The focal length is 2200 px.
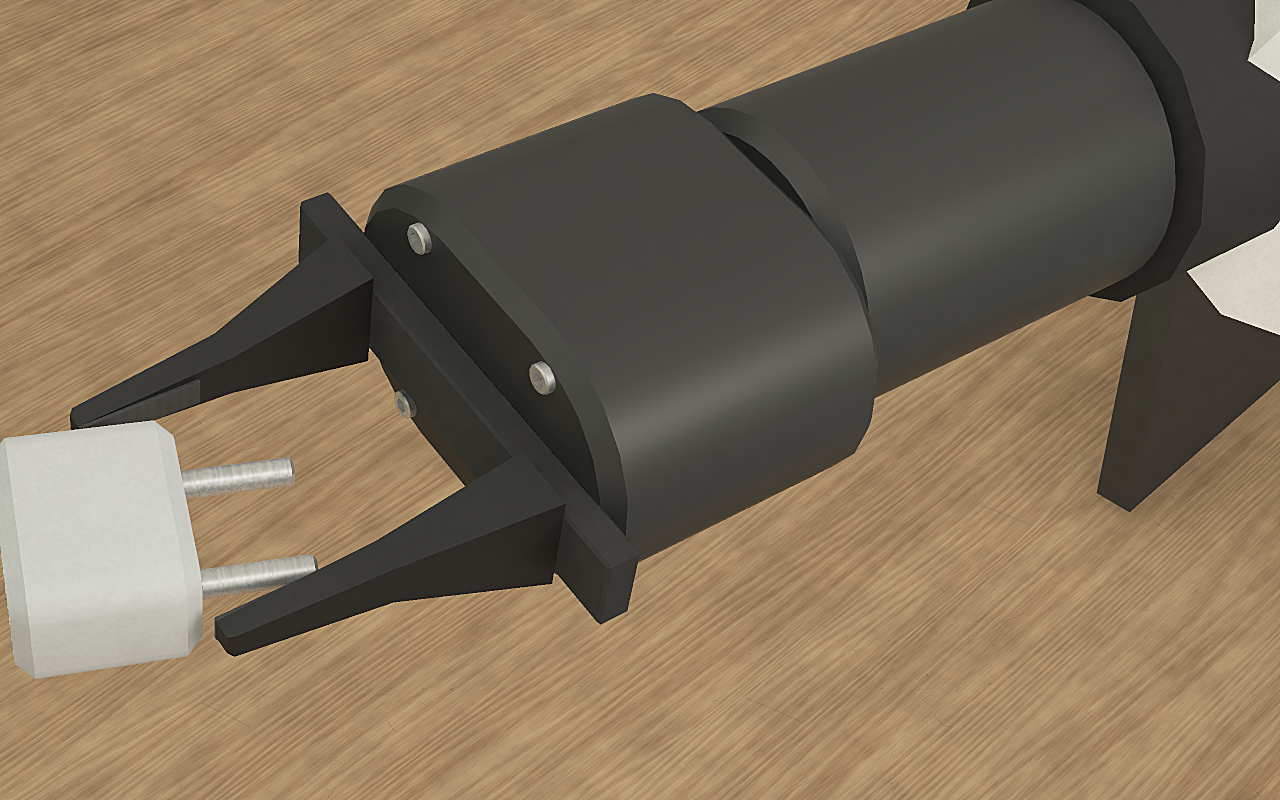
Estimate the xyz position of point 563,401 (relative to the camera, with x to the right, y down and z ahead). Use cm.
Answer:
(-1.1, 0.0, 32.6)

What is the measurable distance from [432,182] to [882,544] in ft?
5.504

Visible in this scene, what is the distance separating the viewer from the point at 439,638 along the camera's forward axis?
1910 millimetres

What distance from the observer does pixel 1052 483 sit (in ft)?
6.755

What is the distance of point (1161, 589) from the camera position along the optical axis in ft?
6.425

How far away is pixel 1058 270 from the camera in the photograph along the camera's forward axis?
1.256ft

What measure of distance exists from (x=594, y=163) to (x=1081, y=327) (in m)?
1.932

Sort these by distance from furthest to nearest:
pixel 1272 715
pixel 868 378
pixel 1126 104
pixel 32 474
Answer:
1. pixel 1272 715
2. pixel 1126 104
3. pixel 868 378
4. pixel 32 474

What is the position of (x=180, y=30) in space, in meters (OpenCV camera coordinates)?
(-0.550, -0.442, 2.633)

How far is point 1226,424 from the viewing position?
2.109 m

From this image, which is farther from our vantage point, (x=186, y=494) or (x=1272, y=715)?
(x=1272, y=715)

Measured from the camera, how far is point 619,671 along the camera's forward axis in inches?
74.13

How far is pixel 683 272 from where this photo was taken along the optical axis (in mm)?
338

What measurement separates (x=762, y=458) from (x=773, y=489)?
0.040 ft

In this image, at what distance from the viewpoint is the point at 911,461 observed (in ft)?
6.825

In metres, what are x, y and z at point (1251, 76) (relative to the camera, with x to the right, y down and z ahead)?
(0.109, -0.058, 0.394)

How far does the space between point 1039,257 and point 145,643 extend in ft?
0.539

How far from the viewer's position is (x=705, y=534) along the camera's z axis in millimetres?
2006

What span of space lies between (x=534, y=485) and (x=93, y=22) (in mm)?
2451

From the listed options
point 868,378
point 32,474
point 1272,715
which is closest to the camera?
point 32,474

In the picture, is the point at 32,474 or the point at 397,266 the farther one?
the point at 397,266

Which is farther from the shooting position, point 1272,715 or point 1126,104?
point 1272,715

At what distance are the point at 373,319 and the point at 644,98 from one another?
0.060 meters
